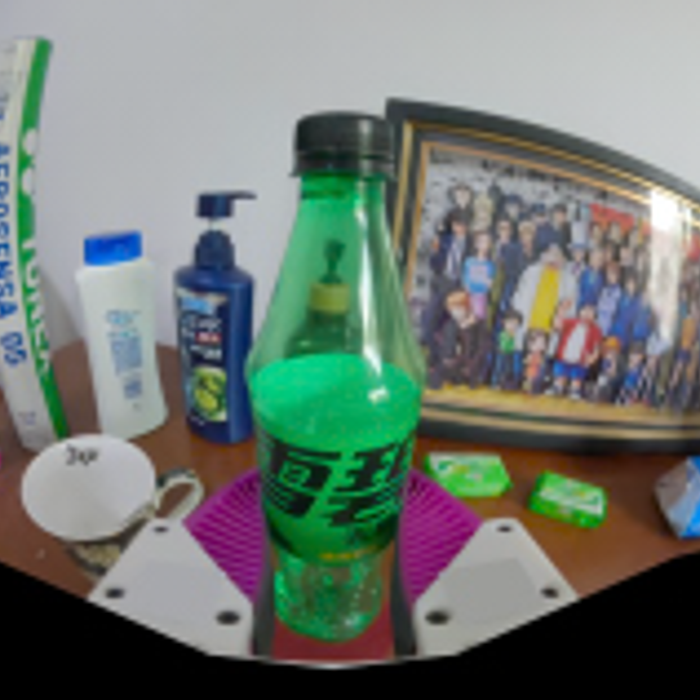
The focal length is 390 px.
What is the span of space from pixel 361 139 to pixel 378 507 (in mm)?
102

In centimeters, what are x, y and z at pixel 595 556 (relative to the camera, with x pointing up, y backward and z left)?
(-19.8, -26.4, -23.0)

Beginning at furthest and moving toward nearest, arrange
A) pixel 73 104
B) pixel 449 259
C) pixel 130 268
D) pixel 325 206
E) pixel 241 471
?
pixel 73 104 → pixel 449 259 → pixel 241 471 → pixel 130 268 → pixel 325 206

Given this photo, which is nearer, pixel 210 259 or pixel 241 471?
pixel 210 259

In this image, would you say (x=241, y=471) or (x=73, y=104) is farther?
(x=73, y=104)

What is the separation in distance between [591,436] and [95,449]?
495 mm

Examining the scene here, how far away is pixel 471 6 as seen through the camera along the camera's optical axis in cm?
31.0

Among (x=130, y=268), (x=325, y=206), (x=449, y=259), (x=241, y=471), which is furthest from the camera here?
(x=449, y=259)

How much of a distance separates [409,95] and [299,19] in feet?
0.580

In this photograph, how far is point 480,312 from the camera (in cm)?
38.9

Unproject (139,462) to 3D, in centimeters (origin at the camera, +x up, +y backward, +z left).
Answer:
(-7.6, -21.5, 13.4)

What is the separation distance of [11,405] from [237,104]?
438 millimetres

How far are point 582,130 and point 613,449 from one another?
1.305 ft

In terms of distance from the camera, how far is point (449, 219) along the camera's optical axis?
37.4cm

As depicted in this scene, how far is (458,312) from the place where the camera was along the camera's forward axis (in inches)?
15.46

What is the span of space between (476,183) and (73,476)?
0.446m

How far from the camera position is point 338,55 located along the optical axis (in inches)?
14.29

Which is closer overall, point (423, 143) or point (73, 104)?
point (423, 143)

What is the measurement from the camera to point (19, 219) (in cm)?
21.5

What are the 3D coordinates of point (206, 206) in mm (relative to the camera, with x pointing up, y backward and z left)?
(119, -293, 120)

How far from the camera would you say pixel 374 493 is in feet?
0.346

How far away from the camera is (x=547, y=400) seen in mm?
404

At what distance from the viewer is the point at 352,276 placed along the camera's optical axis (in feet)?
0.310
